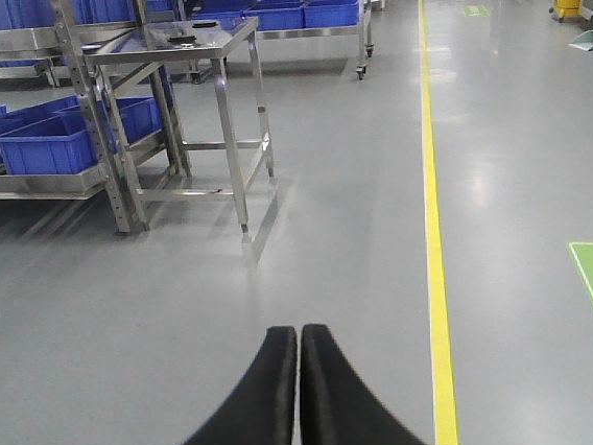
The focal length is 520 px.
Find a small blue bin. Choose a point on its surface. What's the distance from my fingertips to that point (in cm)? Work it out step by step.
Where the fingertips would meet: pixel (298, 363), depth ≈ 12.0 cm
Small blue bin: pixel (48, 146), depth ≈ 200.0 cm
Ahead = object depth − fingertip depth = 200.0 − 12.0 = 188.0 cm
Right of the fingertips ≈ -96.0 cm
Down from the fingertips ≈ -37.1 cm
Total distance = √(ahead² + right² + down²) = √(188.0² + (-96.0)² + (-37.1)²) = 214.3 cm
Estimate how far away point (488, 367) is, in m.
1.470
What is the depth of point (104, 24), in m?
2.158
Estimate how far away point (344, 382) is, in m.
0.091
